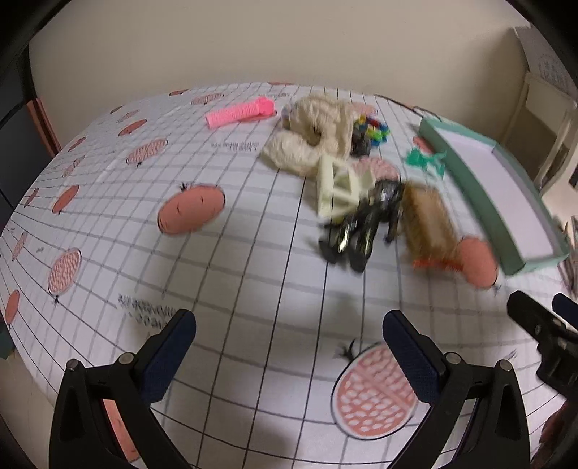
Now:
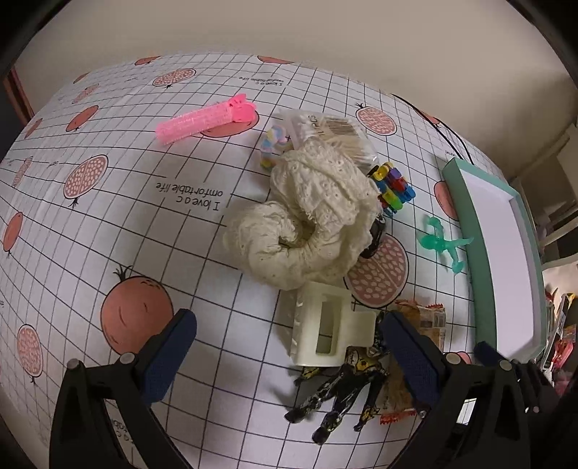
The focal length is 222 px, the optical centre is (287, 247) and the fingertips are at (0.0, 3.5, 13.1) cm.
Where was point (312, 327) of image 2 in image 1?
[328, 174]
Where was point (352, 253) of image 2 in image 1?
[345, 138]
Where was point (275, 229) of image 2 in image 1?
[297, 136]
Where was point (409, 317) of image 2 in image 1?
[407, 194]
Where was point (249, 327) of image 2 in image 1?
[284, 199]
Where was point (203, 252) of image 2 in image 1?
[248, 168]
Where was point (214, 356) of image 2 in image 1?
[256, 219]
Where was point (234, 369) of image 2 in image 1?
[273, 225]
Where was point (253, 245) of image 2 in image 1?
[284, 141]
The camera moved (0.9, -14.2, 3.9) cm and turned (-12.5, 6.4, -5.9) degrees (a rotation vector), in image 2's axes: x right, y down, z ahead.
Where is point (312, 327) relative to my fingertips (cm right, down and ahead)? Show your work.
Same point in image 1: (328, 174)
Lens distortion: small
Without the rotation = (328, 174) rotated by (12.5, -6.4, 5.9) degrees = (316, 121)
Shift in y = 121 − 327 = -206 px
Pixels from centre = 121 − 247 = -126 px
Depth = (focal length × move down − pixels from centre × move ahead) ÷ shift = (222 × (-14.2) − (-126) × 3.9) ÷ (-206) = (-3152.4 − (-491.4)) ÷ (-206) = -2661 ÷ (-206) = 12.9 cm
Right of the camera ≈ 1.5 cm
Down from the camera ≈ 4.8 cm
Offset = (right, down, depth) − fingertips = (1.5, 4.8, 12.9) − (0.0, 3.5, 13.1) = (1.5, 1.3, -0.2) cm
If I closed now, would that point be between the fingertips? maybe
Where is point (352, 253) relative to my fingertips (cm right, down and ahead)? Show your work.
Same point in image 1: (345, 138)
Lens distortion: too large to triangulate
Depth by eye ≈ 13.0 cm
Right of the camera = (x − centre x) × depth ÷ focal length = (352 − 287) × 13.0 ÷ 222 = 3.8 cm
Down from the camera = (y − centre y) × depth ÷ focal length = (253 − 247) × 13.0 ÷ 222 = 0.4 cm
Offset = (right, down, depth) − fingertips = (3.8, 0.4, 13.0) − (0.0, 3.5, 13.1) = (3.8, -3.1, -0.1) cm
If I closed now, would that point be between the fingertips? no
